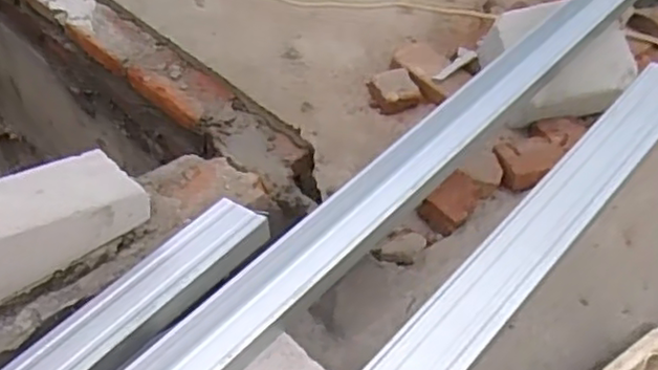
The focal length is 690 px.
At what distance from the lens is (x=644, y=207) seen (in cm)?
118.0

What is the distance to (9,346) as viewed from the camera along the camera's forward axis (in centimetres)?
73.9

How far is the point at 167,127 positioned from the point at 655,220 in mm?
798

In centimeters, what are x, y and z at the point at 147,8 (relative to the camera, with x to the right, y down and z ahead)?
(-39.7, -38.3, 148.7)

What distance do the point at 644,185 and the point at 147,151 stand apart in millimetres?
851

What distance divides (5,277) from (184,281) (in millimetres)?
199

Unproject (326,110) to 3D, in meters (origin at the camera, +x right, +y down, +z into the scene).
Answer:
(-0.008, -0.140, 1.325)

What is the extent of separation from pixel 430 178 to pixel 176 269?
346mm

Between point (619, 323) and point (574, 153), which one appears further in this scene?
point (619, 323)

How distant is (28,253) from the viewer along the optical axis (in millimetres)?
729

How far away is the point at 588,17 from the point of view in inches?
47.58

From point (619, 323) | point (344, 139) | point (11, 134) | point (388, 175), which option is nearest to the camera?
point (388, 175)

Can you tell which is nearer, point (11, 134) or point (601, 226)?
point (601, 226)

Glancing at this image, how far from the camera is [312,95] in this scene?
135.2 cm

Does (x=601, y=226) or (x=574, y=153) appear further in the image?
(x=601, y=226)

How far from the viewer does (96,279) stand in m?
0.809

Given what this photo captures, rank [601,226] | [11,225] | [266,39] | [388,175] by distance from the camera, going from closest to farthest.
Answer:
[11,225], [388,175], [601,226], [266,39]

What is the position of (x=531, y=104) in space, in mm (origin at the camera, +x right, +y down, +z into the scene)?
(349, -139, 1271)

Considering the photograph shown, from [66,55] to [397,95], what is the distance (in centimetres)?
63.5

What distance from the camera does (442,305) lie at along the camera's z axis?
74.7 cm

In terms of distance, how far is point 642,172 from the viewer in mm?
1237

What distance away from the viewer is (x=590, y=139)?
3.118ft

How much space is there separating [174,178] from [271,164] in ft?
0.481
